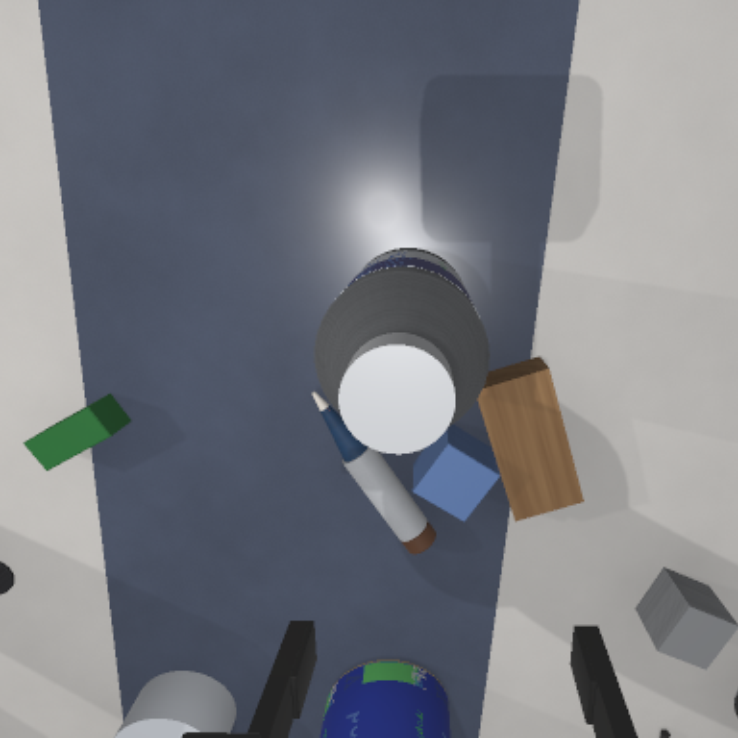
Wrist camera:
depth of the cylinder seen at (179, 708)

roughly 29.7 centimetres

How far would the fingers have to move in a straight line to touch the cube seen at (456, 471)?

roughly 12.3 centimetres

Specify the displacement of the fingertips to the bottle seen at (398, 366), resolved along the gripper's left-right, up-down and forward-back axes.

left by 1.2 centimetres / up by 6.3 centimetres / forward by 2.4 centimetres

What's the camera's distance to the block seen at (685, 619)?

roughly 28.1 centimetres

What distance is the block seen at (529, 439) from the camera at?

roughly 25.9 centimetres

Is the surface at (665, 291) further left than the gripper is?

no

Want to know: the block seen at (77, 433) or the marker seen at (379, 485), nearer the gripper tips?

the marker

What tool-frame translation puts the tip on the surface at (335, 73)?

left by 4.7 centimetres / up by 15.5 centimetres / forward by 14.8 centimetres

